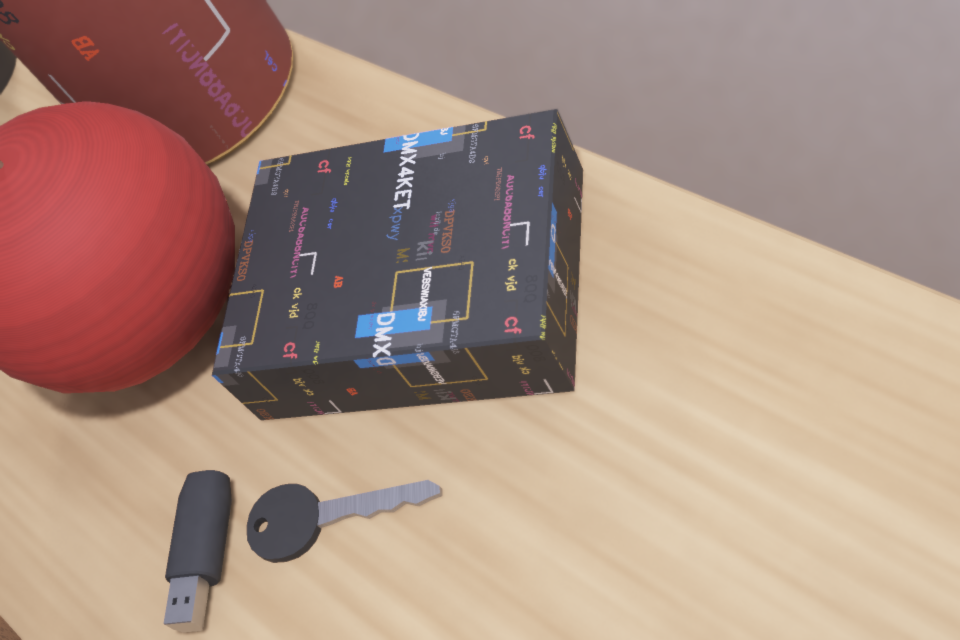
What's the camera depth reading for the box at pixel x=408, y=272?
294 mm
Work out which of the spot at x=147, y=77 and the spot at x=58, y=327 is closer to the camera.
the spot at x=58, y=327
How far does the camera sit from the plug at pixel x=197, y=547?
293 mm
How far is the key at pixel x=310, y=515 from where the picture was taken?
296 mm
